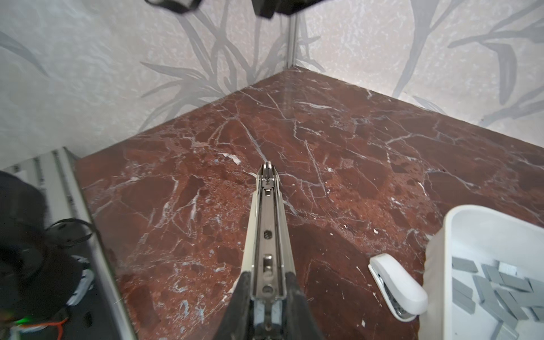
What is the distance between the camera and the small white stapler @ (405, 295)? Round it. 19 cm
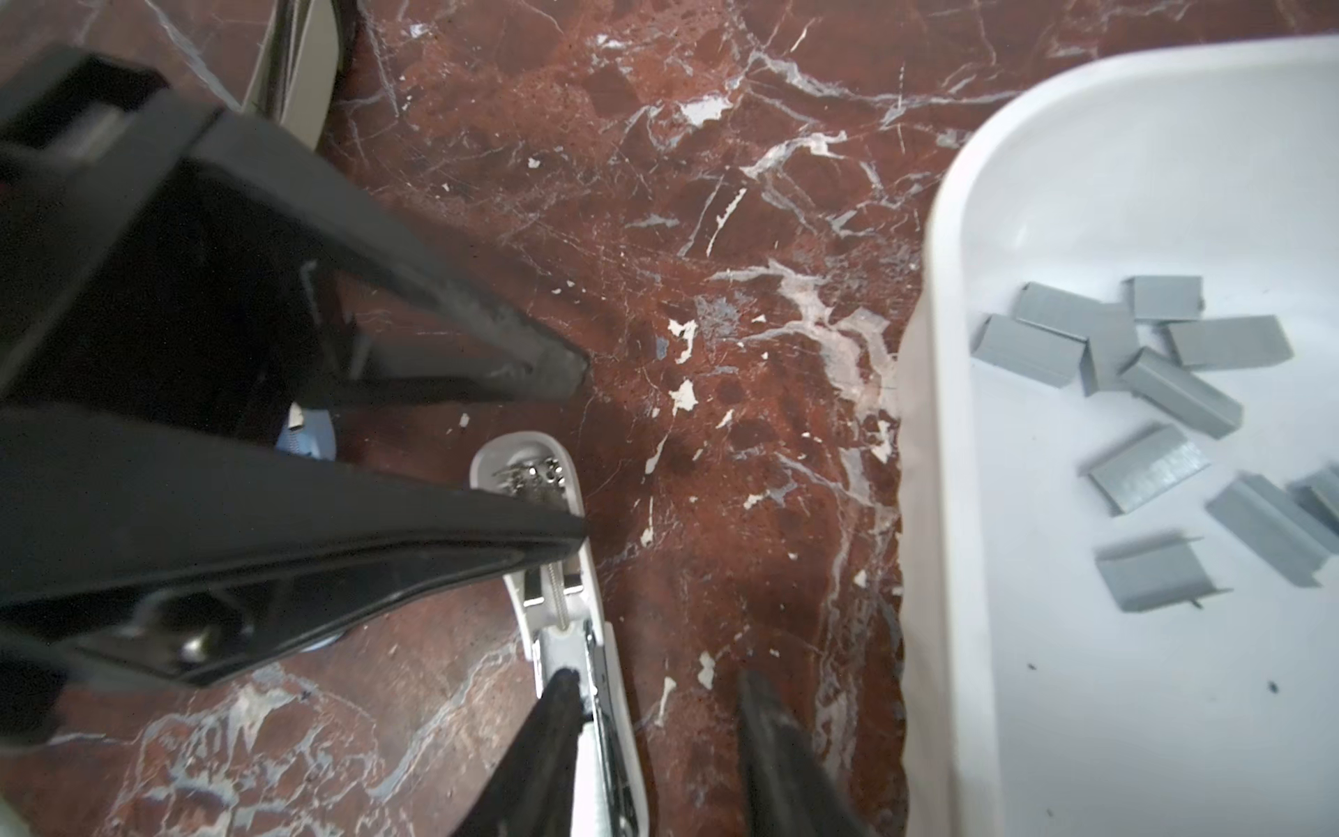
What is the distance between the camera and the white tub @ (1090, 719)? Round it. 12 cm
